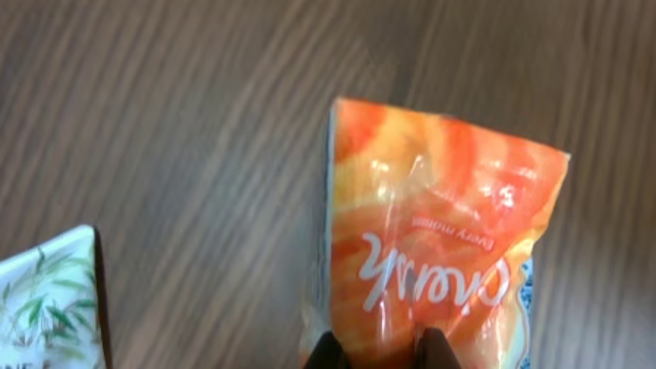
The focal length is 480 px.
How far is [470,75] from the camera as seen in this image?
0.858 feet

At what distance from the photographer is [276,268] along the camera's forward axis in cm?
24.1

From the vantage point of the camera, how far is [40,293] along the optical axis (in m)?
0.213

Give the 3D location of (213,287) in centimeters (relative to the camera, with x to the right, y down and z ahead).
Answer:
(-5.6, 5.1, 23.9)

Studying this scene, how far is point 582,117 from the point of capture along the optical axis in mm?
258

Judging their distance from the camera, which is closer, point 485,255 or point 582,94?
point 485,255

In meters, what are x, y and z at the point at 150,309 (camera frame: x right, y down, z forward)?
(-0.085, 0.061, 0.237)

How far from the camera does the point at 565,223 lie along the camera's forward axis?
0.247 meters

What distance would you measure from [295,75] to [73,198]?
0.127m

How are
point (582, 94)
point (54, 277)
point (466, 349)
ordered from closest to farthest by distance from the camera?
point (466, 349) < point (54, 277) < point (582, 94)

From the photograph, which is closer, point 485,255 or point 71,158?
point 485,255

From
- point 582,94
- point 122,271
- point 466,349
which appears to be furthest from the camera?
point 582,94

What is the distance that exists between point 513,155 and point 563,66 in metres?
0.205

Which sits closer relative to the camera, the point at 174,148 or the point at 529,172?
the point at 529,172

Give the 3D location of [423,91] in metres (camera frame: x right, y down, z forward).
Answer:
(0.053, -0.051, 0.259)

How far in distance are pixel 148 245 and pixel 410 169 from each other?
18.8 centimetres

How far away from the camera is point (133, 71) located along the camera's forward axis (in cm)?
25.9

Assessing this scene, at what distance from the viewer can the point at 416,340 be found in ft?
0.284

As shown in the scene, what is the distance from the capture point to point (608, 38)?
0.267 m

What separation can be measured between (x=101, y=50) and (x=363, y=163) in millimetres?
224

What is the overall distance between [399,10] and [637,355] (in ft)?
0.746

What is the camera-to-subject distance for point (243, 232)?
9.62 inches

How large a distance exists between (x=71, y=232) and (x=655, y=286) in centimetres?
30.3
